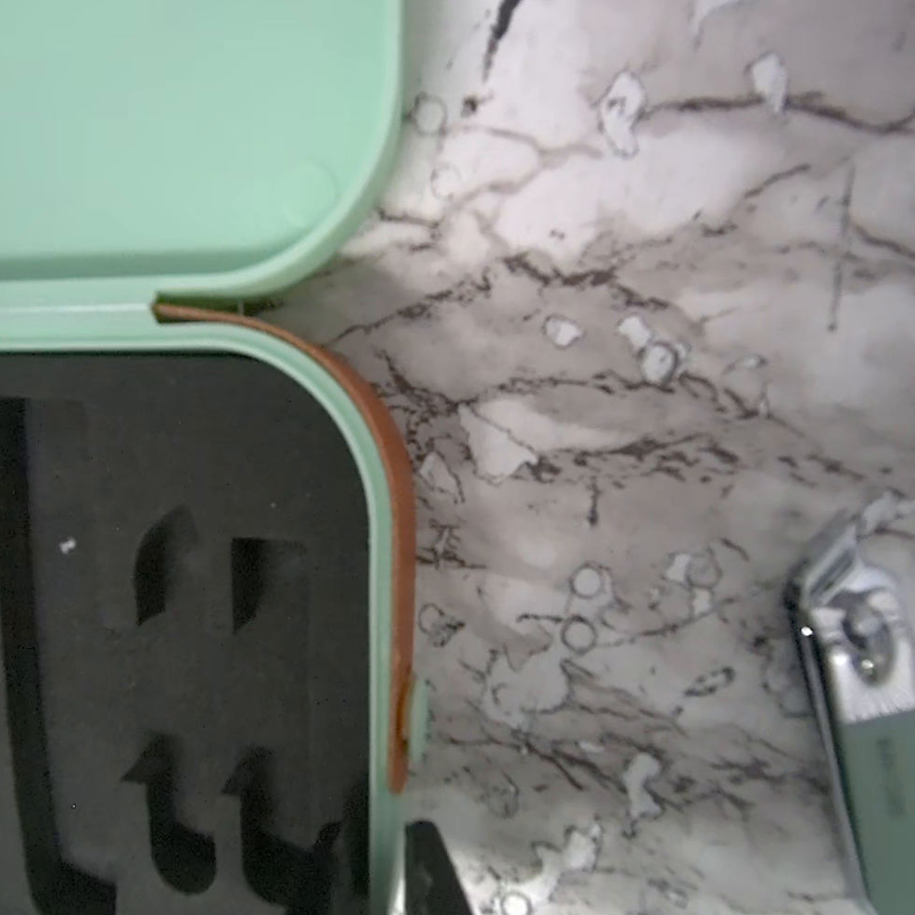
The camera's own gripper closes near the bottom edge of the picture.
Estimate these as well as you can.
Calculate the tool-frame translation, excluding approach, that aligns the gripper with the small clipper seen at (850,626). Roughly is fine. Right: 0.06m and up: 0.04m.
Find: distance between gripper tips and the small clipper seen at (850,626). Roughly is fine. 0.07m.
